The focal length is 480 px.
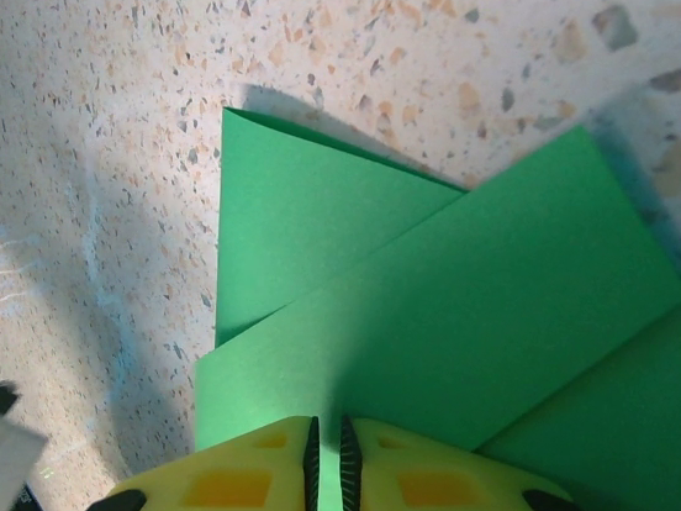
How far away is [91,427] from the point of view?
21.4 cm

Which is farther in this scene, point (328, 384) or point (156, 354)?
point (156, 354)

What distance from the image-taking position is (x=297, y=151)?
0.081 m

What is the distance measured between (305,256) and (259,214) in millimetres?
13

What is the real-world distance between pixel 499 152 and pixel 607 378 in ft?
0.101

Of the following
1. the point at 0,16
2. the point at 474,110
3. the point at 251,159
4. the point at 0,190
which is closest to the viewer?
the point at 474,110

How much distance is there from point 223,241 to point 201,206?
0.046 feet

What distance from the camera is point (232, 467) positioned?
6.9 centimetres

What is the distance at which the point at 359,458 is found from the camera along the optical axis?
0.072m

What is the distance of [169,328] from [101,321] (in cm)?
5.2

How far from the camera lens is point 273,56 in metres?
0.084

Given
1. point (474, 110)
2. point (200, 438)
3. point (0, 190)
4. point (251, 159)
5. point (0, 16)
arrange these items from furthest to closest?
point (0, 190), point (0, 16), point (200, 438), point (251, 159), point (474, 110)

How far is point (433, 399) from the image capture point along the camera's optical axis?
2.95 inches

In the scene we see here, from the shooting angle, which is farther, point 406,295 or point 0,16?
point 0,16

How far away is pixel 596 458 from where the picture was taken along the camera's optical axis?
0.204 feet

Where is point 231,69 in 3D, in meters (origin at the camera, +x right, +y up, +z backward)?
(-0.021, 0.035, -0.092)

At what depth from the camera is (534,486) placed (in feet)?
0.209

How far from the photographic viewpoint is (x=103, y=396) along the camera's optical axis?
192 millimetres

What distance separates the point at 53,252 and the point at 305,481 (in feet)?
0.548

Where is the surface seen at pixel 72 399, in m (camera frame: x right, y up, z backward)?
(-0.129, -0.069, -0.225)

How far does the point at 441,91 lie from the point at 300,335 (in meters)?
0.050

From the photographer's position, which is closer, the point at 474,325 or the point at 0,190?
the point at 474,325

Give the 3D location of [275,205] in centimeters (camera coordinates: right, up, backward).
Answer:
(-1.2, 0.9, -8.8)
